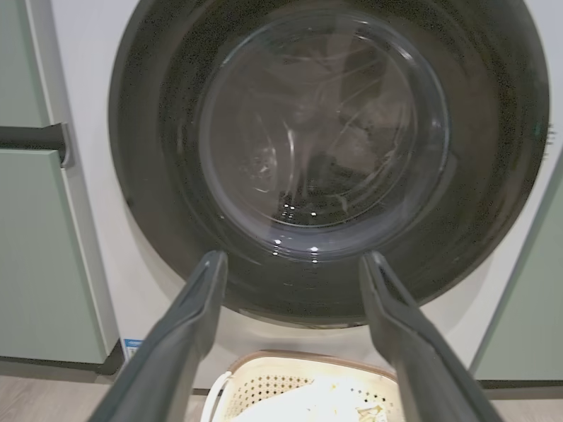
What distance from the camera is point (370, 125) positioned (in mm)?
413

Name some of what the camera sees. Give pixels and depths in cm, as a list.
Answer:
- basket (267, 380): 56.7 cm

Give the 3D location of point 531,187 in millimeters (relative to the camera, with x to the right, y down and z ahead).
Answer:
(271, -25, 363)

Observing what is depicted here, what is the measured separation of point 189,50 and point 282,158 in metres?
0.162

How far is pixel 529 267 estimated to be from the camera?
1.554ft

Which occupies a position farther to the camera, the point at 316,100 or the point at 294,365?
the point at 294,365

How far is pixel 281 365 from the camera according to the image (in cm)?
55.5

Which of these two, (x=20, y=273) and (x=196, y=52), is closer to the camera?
(x=196, y=52)

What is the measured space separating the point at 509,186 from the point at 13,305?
72.7 centimetres

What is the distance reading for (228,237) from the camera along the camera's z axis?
0.465m

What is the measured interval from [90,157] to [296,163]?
0.254 meters

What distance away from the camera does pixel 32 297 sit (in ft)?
1.784

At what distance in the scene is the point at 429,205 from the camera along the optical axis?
0.414 metres

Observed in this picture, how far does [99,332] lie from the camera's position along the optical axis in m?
0.581

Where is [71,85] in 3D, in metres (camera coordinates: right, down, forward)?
(-0.236, -0.141, 0.389)

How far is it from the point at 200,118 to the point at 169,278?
0.236 meters

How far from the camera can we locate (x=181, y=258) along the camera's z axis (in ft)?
1.482
